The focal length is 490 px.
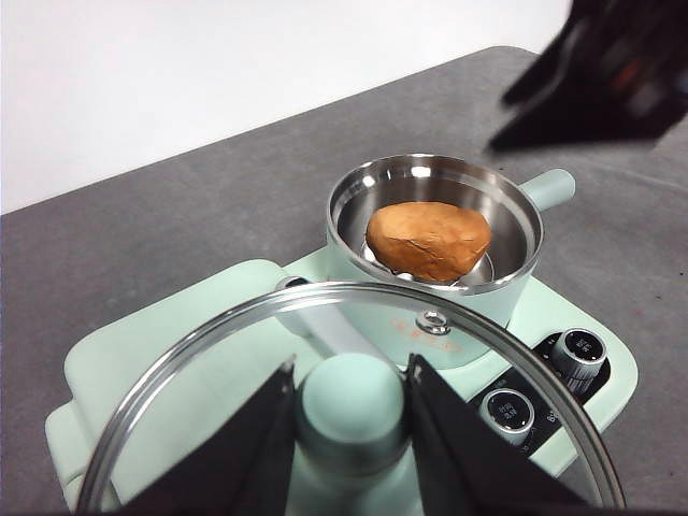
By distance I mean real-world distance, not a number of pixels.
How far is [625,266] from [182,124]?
1.846 ft

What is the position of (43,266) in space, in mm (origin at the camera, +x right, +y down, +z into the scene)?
(-318, 8, 506)

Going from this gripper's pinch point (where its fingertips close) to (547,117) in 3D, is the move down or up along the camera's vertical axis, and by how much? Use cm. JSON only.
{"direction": "up", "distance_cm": 11.2}

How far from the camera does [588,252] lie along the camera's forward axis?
1.785 ft

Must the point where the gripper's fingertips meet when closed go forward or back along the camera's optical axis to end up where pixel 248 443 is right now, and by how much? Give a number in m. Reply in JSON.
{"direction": "back", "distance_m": 0.040}

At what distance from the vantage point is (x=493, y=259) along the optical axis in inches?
15.46

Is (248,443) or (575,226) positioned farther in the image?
(575,226)

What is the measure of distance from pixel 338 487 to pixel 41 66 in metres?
0.565

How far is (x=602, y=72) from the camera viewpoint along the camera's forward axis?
26.2cm

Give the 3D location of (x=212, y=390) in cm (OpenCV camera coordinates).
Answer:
(-8.8, 8.3, 30.8)

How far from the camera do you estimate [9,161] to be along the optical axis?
1.761ft

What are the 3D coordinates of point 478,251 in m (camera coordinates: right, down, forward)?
(0.091, -0.005, 0.349)

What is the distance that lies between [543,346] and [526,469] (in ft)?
1.068

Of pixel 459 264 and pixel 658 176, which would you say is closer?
pixel 459 264

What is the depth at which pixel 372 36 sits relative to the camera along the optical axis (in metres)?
0.769

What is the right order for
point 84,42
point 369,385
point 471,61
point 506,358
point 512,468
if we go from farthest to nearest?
point 471,61 > point 84,42 > point 506,358 > point 369,385 > point 512,468

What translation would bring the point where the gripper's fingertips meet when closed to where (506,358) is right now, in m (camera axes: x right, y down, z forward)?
(0.058, 0.009, 0.065)

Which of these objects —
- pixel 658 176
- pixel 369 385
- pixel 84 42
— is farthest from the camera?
pixel 658 176

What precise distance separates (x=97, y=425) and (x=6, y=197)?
0.396 meters

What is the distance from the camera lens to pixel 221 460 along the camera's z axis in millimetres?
78

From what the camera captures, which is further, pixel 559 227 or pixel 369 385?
pixel 559 227

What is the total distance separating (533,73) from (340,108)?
512 mm

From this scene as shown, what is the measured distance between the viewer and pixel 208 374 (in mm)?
316

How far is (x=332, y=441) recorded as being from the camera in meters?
0.111

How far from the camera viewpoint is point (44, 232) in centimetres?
54.2

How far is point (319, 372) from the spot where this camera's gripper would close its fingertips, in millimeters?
9

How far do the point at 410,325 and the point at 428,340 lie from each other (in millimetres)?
17
